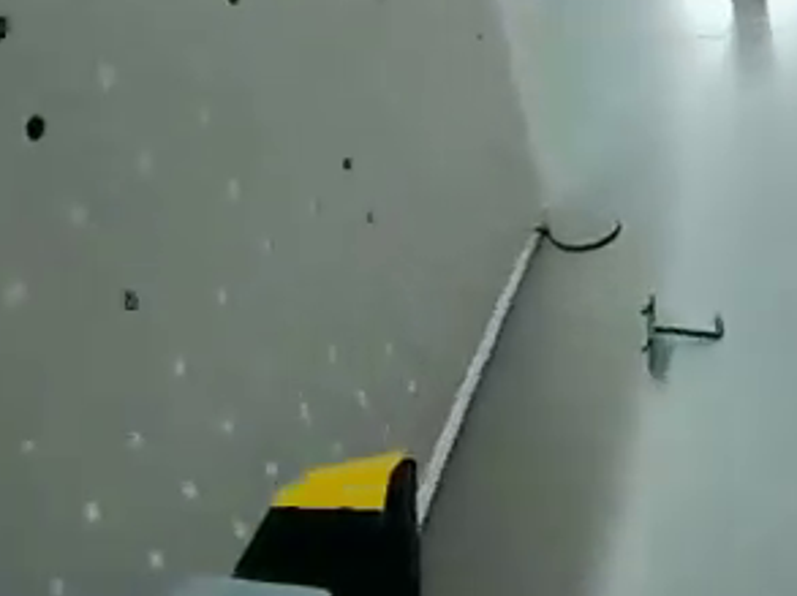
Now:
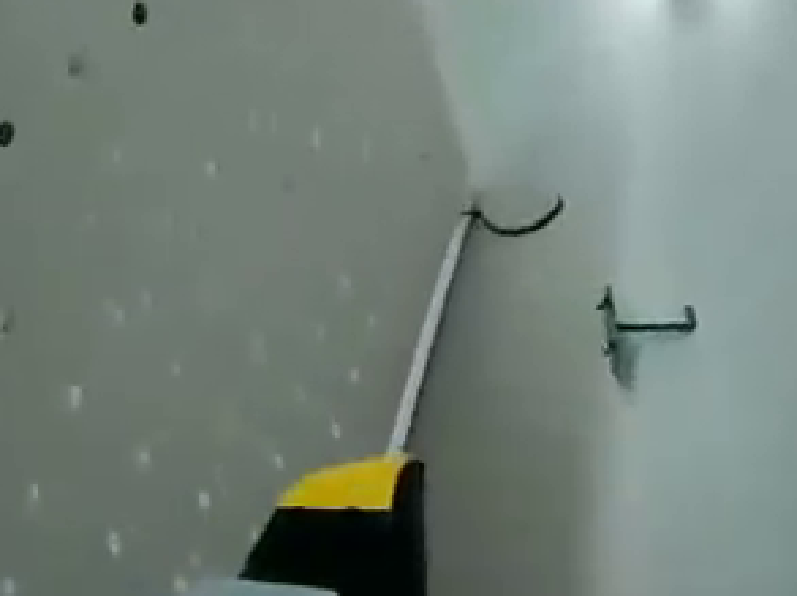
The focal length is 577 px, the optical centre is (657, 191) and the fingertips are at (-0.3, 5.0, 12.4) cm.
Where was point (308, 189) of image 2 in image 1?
[377, 195]
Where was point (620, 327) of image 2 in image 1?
[658, 329]
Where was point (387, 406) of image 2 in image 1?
[440, 408]
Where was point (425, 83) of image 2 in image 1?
[513, 113]
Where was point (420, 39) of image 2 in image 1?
[512, 75]
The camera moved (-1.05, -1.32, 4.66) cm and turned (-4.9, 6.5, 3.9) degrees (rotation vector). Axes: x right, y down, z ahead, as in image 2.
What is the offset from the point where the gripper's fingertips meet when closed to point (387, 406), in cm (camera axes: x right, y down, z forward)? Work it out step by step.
Match in image 1: (440, 408)
Lens distortion: too large to triangulate
Depth by eye ~ 22.0 cm
Right of the camera ~ -11.8 cm
Down from the camera ~ 9.4 cm
From the fingertips = (right, down, depth) - fingertips = (-11.8, 9.4, 22.0) - (-0.3, 5.0, 12.4) = (-11.5, 4.4, 9.6) cm
Between the fingers? no
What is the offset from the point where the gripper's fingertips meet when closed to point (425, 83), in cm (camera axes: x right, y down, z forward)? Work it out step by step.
Match in image 1: (513, 113)
Lens distortion: too large to triangulate
Depth by eye ~ 28.2 cm
Right of the camera ~ -12.2 cm
Down from the camera ~ -5.7 cm
From the fingertips = (right, down, depth) - fingertips = (-12.2, -5.7, 28.2) - (-0.3, 5.0, 12.4) = (-11.9, -10.7, 15.8) cm
Between the fingers? no
